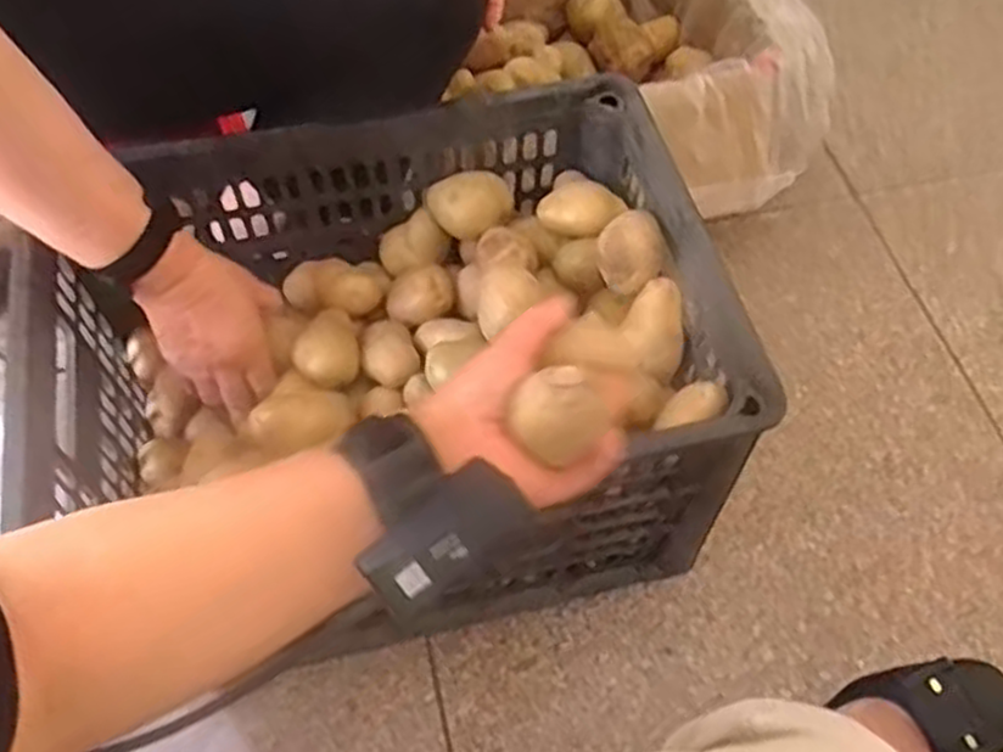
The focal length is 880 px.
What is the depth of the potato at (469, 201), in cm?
75.8
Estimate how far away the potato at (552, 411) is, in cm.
42.7
